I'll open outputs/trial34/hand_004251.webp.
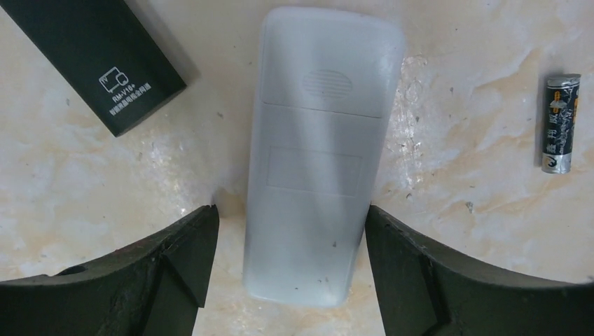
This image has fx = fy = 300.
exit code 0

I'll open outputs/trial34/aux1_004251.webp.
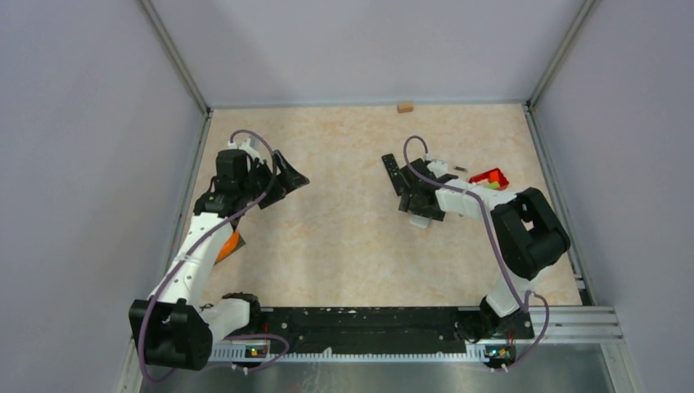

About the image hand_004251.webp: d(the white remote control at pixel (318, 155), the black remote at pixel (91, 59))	3.8 in
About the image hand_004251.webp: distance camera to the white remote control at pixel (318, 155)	4.9 in
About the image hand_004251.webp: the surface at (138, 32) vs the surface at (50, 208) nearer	the surface at (138, 32)
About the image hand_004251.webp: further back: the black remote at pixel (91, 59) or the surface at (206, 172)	the surface at (206, 172)
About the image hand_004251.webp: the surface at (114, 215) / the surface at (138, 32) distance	3.7 in
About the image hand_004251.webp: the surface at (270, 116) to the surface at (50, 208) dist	5.2 in
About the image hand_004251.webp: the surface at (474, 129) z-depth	5.3 in
